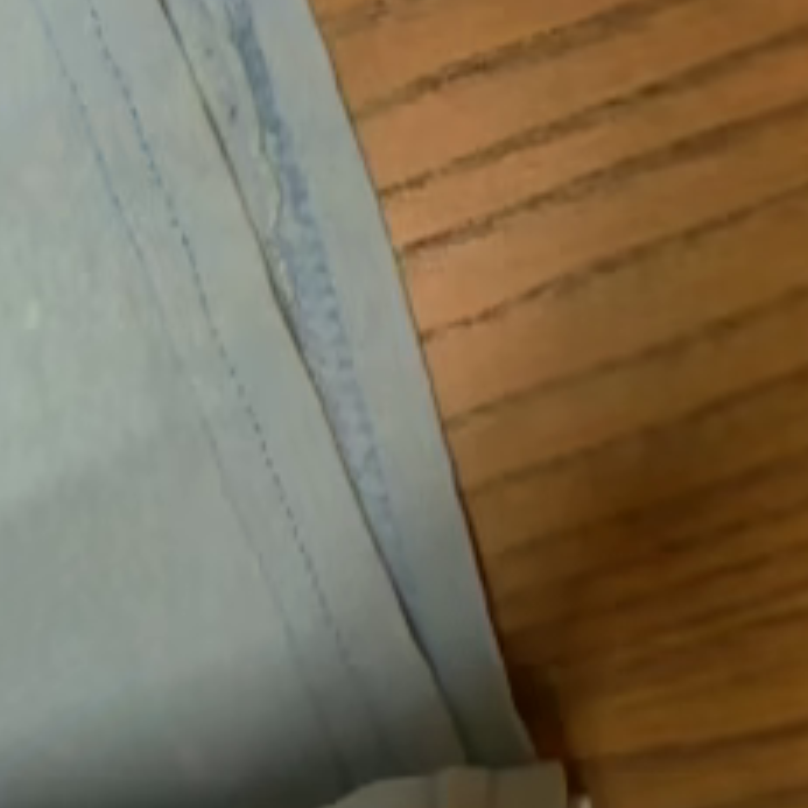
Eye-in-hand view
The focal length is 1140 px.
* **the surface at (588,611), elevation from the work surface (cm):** 0
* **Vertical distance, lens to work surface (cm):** 15
